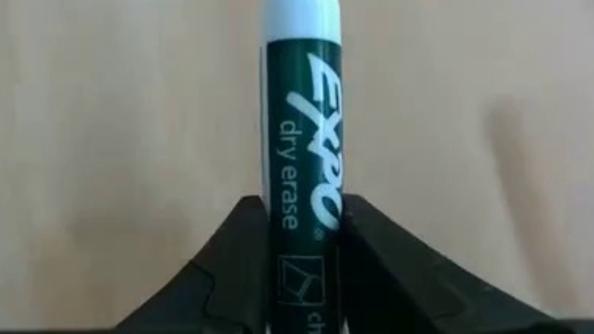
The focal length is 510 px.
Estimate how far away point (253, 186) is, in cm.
13.8
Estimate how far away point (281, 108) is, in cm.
9.3
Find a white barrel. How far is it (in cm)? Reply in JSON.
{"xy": [303, 13], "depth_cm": 9.4}
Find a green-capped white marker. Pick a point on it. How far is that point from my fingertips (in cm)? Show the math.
Where the fingertips would meet: pixel (311, 222), depth ≈ 10.9 cm
Green-capped white marker: pixel (301, 94), depth ≈ 9.2 cm
Forward = object depth − fingertip depth = 9.2 − 10.9 = -1.7 cm
Right of the fingertips ≈ -0.3 cm
Down from the fingertips ≈ -2.6 cm
Total distance = √(forward² + right² + down²) = √((-1.7)² + (-0.3)² + (-2.6)²) = 3.1 cm
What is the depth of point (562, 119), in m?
0.143
